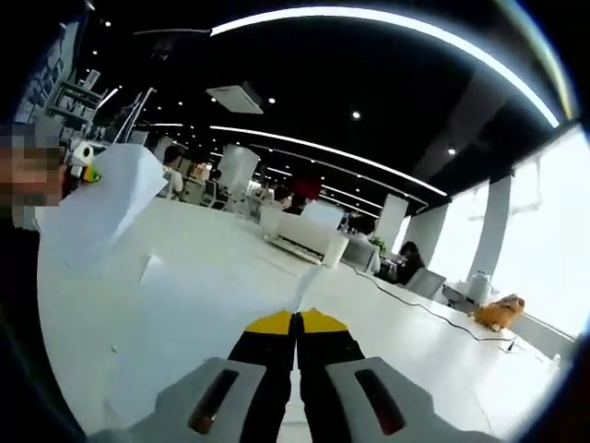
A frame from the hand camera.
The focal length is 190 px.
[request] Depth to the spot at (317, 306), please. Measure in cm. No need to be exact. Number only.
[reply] 38
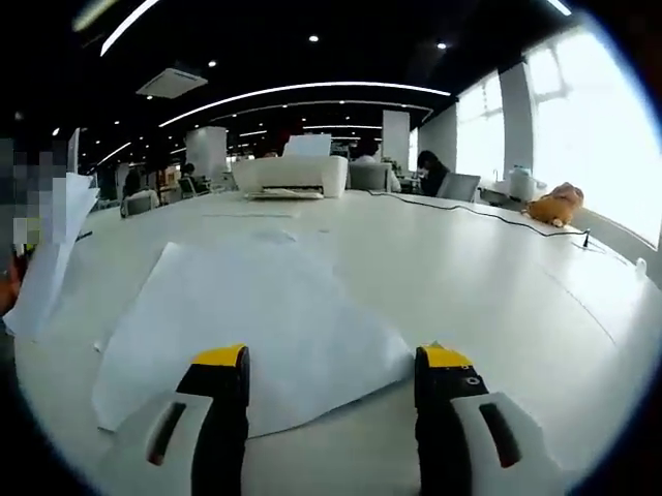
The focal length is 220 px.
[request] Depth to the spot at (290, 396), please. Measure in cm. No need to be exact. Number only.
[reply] 9
